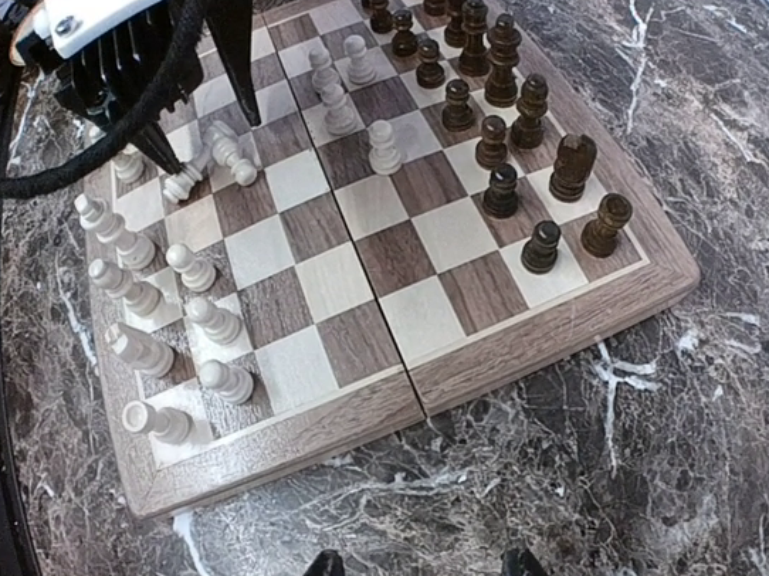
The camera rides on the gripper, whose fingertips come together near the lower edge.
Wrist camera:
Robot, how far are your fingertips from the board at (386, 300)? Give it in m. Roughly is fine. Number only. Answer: 0.13
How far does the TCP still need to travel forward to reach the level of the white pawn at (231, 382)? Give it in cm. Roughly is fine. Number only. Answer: 9
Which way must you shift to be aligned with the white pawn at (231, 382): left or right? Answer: left
